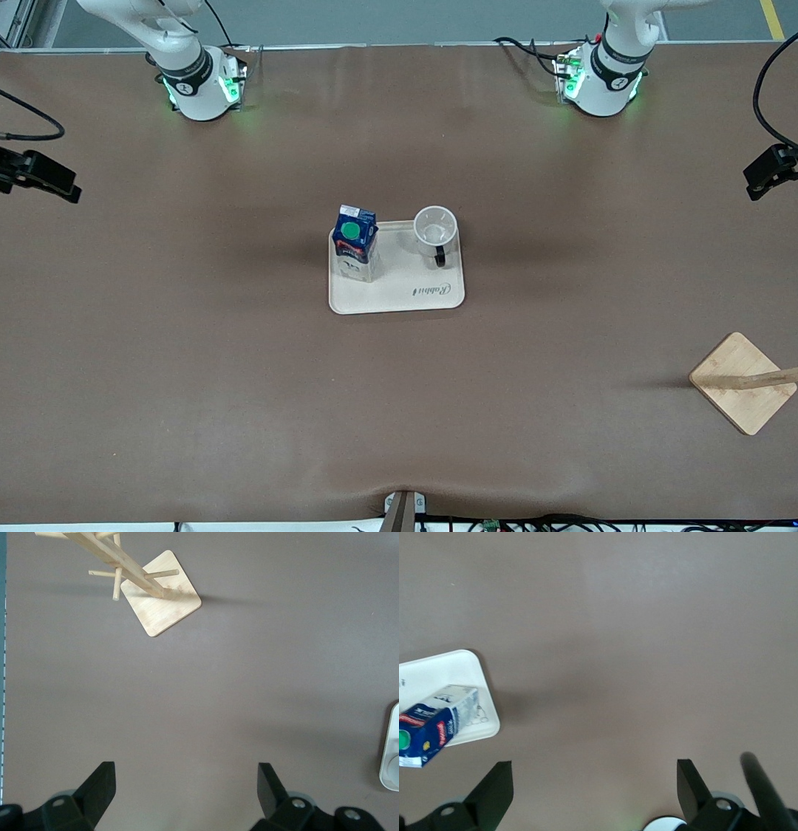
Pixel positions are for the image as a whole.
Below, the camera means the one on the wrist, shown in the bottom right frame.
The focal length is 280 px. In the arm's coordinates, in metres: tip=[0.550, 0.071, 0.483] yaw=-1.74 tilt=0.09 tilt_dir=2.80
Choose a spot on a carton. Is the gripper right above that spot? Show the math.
Carton: pixel (426, 726)
Where the gripper would land: (609, 644)
Offset right in the image ≈ -0.317 m
Offset up in the image ≈ -0.113 m
Image right, in the arm's axes = (cos(yaw), sin(yaw)) = (cos(-1.74), sin(-1.74)) = (-0.168, -0.986)
Image up, in the arm's axes = (-sin(yaw), cos(yaw)) = (0.986, -0.168)
Move = offset right · image right + offset up · image up = -0.317 · (-0.168, -0.986) + (-0.113) · (0.986, -0.168) = (-0.058, 0.332) m
New position = tip + move = (0.550, 0.071) + (-0.058, 0.332) = (0.492, 0.403) m
Distance to move = √((-0.058)² + 0.332²) = 0.337 m
Lined up (within 0.02 m)? 0.337 ≥ 0.02, so no
